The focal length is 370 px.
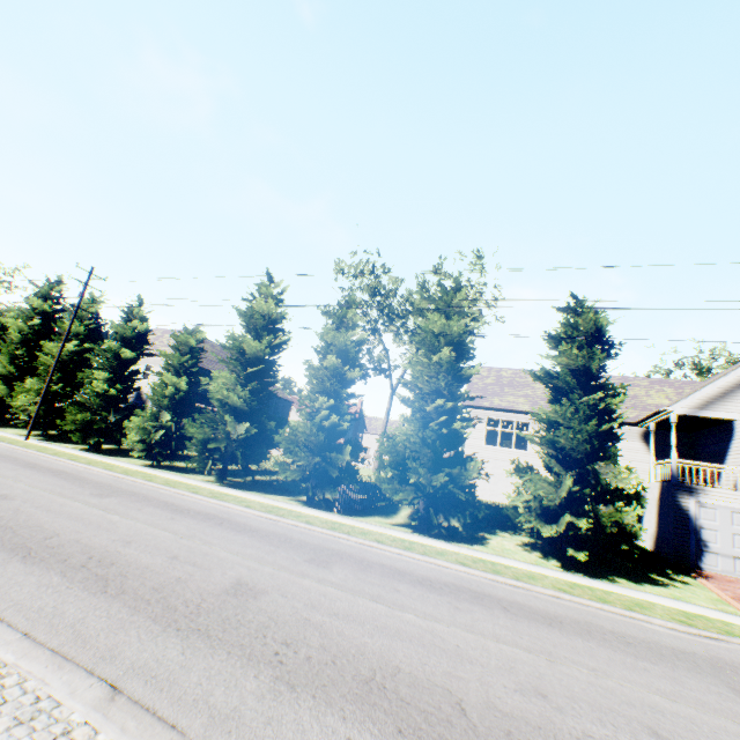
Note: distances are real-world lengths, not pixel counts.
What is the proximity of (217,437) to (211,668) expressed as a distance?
16493mm

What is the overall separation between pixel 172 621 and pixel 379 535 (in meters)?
8.77

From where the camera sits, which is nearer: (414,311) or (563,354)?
(563,354)

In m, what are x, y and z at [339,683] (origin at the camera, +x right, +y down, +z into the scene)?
(-0.36, 3.65, 4.30)

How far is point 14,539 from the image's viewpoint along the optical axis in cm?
690

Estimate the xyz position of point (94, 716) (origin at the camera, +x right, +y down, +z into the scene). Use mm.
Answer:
(-2393, 3005, 3211)

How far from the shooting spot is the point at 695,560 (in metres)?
16.1

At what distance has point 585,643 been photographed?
271 inches

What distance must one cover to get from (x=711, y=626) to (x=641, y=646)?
12.5 feet

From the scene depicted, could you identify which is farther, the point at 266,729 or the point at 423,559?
the point at 423,559

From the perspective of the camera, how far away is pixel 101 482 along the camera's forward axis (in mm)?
14047

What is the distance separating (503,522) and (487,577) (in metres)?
7.59

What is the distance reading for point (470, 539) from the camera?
590 inches

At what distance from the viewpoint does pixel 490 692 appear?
4699 mm

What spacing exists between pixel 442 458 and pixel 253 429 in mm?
10481

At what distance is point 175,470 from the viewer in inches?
872

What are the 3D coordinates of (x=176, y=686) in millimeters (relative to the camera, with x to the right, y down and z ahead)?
(-1979, 3232, 3781)

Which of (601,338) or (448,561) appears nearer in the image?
(448,561)

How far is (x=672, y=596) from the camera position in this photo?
1184 cm

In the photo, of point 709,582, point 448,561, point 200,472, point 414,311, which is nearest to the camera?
point 448,561

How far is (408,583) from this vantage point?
28.1 feet

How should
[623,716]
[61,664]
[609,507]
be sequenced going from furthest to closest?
[609,507] > [623,716] > [61,664]

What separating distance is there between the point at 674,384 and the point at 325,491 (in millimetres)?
25623
